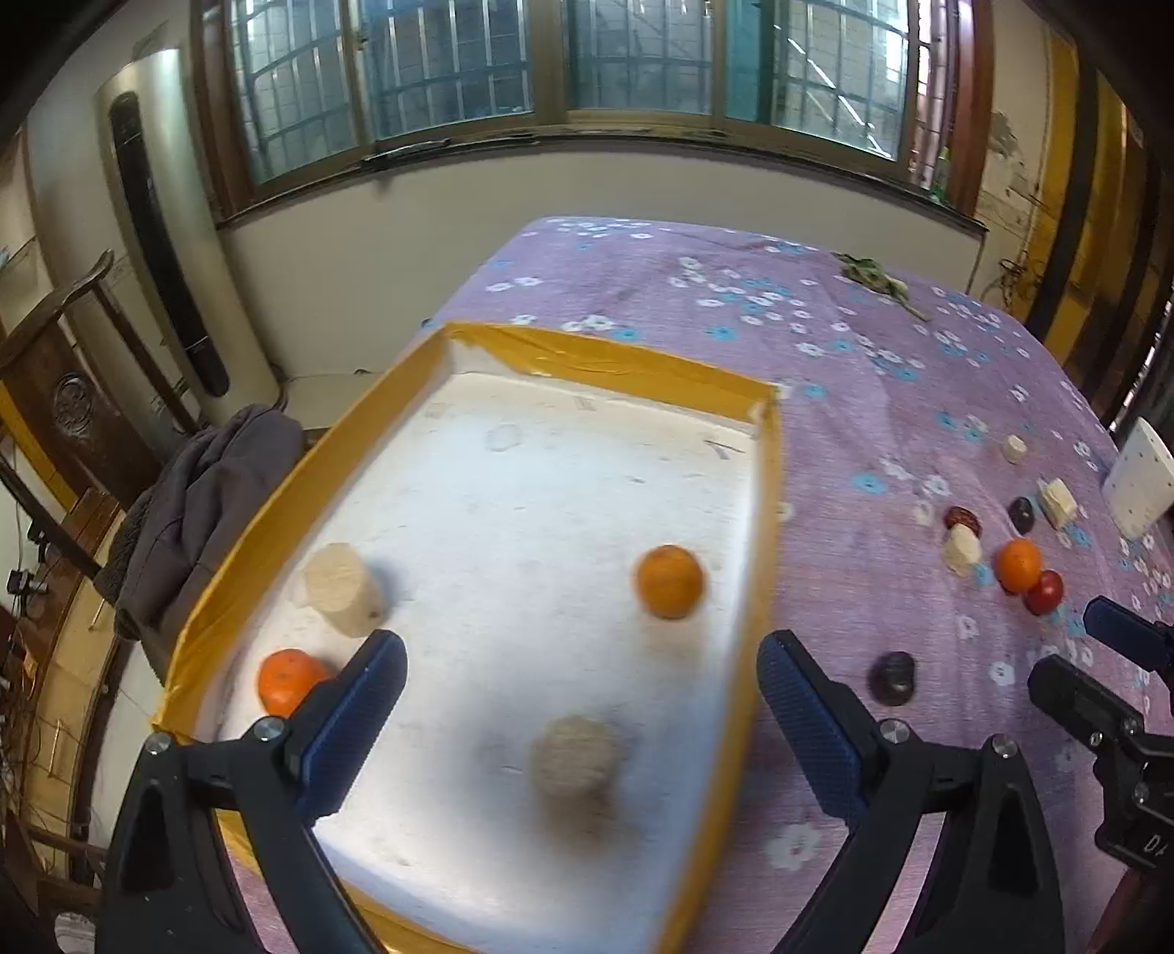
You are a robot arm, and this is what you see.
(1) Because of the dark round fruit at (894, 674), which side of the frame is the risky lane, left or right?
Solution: Right
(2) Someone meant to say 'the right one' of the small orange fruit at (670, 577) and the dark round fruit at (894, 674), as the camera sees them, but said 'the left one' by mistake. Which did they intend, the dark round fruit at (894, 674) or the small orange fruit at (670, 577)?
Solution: The dark round fruit
